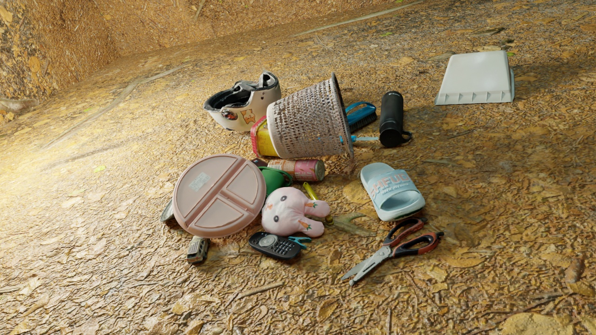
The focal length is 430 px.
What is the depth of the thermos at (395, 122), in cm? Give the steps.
Edges: (395, 91), (394, 147)
Physical span parallel to the image plane ≈ 16.3 cm
Span in pixels = √((395 − 394)² + (147 − 91)²) = 56 px
Distance = focal length × physical span / span in pixels = 430 × 16.3 / 56 = 125.2 cm
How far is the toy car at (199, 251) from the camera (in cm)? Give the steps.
Edges: (201, 237), (194, 264)
Physical span parallel to the image plane ≈ 6.2 cm
Span in pixels = √((201 − 194)² + (264 − 237)²) = 28 px
Distance = focal length × physical span / span in pixels = 430 × 6.2 / 28 = 95.2 cm
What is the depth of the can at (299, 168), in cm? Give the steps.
Edges: (267, 166), (324, 166)
Physical span parallel to the image plane ≈ 15.1 cm
Span in pixels = 324 − 267 = 57 px
Distance = focal length × physical span / span in pixels = 430 × 15.1 / 57 = 113.9 cm
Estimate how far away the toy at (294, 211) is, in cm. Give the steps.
Edges: (261, 211), (330, 210)
Physical span parallel to the image plane ≈ 15.4 cm
Span in pixels = √((330 − 261)² + (211 − 210)²) = 69 px
Distance = focal length × physical span / span in pixels = 430 × 15.4 / 69 = 96.0 cm
